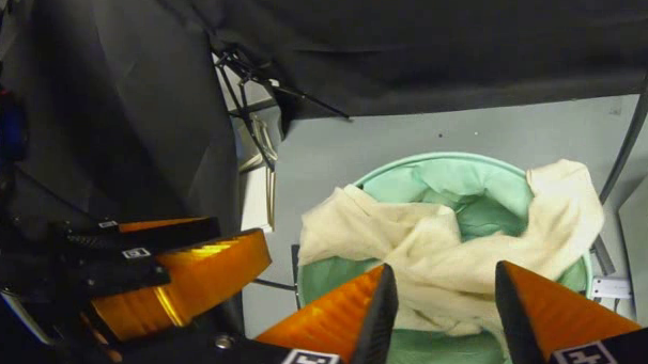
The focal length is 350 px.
Prompt: What's the depth to the spot at column 344, row 164? [millimeters] Return JSON.
Response: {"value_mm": 1184}

Prompt: Measure the straight-line distance from the spot at column 268, row 235 to the spot at column 581, row 21. [millimeters] Return JSON.
Response: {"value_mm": 1246}

Prompt: Need depth of the spot at column 487, row 63 from the camera. [millimeters] Return JSON.
Response: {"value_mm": 808}

Prompt: Report the depth value at the spot at column 581, row 21. [millimeters] Return JSON.
Response: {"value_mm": 564}

Prompt: Could you estimate how far the spot at column 247, row 104 is from the camera? [millimeters] Return JSON.
Response: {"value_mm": 1302}

Prompt: In terms of depth, which comes first from the camera: the spot at column 384, row 31 or the spot at column 268, row 235? Return JSON.
Response: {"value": "spot at column 384, row 31"}

Prompt: Depth reading at the spot at column 272, row 236? [millimeters] Return JSON.
Response: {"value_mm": 1228}

